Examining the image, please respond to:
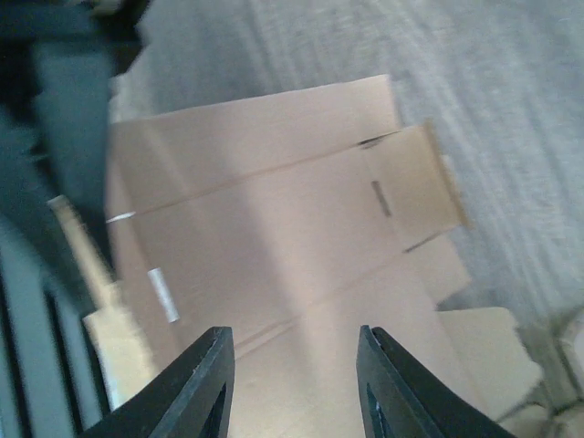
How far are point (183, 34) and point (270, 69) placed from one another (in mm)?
80

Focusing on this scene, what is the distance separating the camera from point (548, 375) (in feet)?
0.897

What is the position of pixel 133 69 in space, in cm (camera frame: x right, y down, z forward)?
(-12.8, -12.2, 28.9)

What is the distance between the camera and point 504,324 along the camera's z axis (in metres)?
0.278

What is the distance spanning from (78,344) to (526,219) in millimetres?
362

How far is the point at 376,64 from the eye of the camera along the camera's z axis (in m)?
0.318

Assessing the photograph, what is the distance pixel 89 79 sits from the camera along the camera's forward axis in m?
0.097

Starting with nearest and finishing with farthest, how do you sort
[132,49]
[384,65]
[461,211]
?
[132,49]
[461,211]
[384,65]

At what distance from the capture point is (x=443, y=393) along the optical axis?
0.060 m

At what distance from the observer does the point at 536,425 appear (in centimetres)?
26.4

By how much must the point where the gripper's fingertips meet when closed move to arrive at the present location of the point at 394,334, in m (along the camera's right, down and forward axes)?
(0.077, 0.052, 0.171)

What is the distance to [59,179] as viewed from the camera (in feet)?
0.325

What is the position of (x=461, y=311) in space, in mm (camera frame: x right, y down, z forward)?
(134, 72, 276)

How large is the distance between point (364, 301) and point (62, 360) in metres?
0.212

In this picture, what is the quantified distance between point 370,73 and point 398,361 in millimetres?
294

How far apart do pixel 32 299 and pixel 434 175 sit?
0.318 meters

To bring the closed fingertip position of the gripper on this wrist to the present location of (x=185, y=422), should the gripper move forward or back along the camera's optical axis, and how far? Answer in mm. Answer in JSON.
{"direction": "back", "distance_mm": 34}

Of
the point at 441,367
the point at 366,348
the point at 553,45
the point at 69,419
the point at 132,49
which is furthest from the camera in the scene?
the point at 553,45

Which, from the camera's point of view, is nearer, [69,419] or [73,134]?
[73,134]

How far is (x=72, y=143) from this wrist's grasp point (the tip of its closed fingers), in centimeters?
8.3

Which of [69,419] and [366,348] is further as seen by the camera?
[69,419]

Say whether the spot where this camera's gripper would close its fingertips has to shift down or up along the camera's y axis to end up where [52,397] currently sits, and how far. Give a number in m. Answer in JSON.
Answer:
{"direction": "down", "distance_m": 0.082}

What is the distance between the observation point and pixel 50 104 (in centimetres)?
9.2

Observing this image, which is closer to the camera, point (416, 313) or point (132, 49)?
point (132, 49)

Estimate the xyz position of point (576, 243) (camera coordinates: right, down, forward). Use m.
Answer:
(0.245, 0.021, 0.302)

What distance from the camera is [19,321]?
238mm

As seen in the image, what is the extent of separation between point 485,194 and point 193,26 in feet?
0.948
